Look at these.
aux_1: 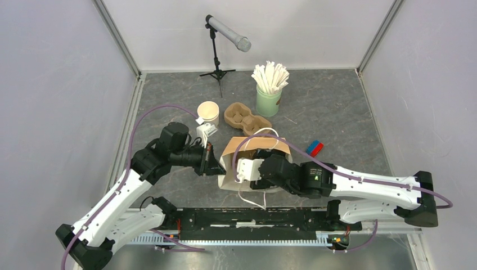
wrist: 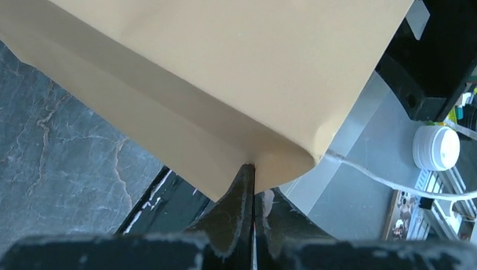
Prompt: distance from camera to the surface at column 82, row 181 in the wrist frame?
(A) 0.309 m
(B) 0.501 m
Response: A

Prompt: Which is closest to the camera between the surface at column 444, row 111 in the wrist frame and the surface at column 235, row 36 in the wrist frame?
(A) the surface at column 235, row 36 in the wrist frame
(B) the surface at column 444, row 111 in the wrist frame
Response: A

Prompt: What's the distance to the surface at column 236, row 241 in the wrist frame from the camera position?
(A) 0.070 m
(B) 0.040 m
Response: A

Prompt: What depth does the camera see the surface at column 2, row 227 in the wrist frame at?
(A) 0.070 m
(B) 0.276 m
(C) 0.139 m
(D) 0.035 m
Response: B

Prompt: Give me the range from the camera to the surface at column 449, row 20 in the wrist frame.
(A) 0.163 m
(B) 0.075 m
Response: A

